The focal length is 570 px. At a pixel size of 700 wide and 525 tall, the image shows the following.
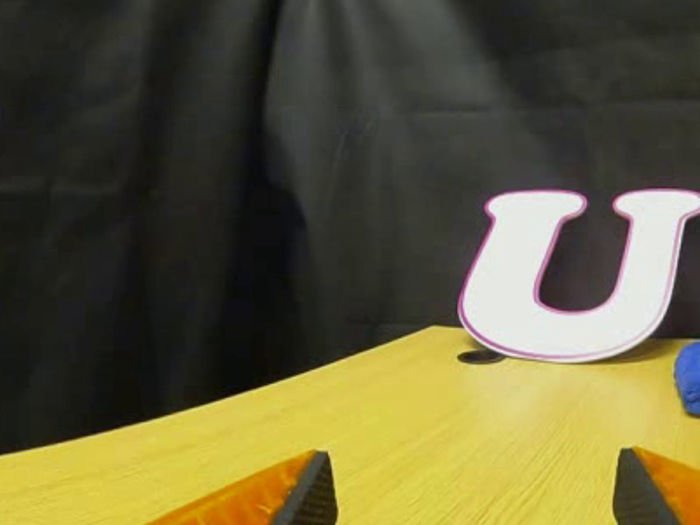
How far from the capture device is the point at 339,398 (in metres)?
0.552

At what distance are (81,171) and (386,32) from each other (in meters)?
0.529

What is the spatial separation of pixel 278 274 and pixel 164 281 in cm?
18.7

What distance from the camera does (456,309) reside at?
819mm

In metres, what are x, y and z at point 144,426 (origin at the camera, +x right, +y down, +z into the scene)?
(-0.199, 0.173, 0.481)

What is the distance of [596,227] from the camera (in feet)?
2.357

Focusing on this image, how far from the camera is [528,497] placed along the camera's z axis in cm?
31.1

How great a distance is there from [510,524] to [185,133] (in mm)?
746

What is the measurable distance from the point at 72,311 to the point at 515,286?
23.82 inches

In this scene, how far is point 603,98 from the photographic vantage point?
67.9cm

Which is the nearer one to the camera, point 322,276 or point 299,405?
point 299,405

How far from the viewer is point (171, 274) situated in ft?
2.699

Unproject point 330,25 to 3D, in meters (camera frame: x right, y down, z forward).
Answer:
(-0.049, -0.442, 0.856)

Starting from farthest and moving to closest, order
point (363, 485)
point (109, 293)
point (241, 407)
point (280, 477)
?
point (109, 293)
point (241, 407)
point (363, 485)
point (280, 477)

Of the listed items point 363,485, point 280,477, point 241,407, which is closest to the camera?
point 280,477

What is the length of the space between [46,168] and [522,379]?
0.673 meters

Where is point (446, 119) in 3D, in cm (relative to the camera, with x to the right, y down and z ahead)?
(13.9, -24.3, 80.3)

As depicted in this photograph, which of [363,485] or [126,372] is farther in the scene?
[126,372]

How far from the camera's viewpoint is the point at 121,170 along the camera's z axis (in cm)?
76.0

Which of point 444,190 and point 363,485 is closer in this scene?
point 363,485

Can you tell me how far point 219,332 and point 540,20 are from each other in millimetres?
722

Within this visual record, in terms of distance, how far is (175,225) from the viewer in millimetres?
820

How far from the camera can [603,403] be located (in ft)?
1.492
